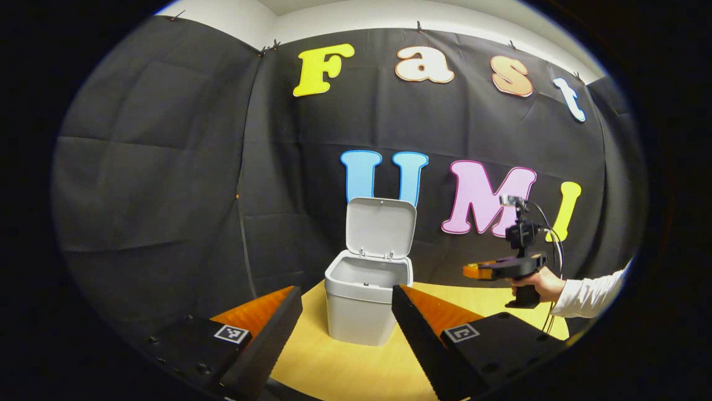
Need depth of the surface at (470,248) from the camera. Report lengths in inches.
Approximately 27.8 inches.

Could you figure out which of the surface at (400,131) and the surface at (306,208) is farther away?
The surface at (306,208).

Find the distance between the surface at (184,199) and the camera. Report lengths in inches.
Approximately 20.7 inches.

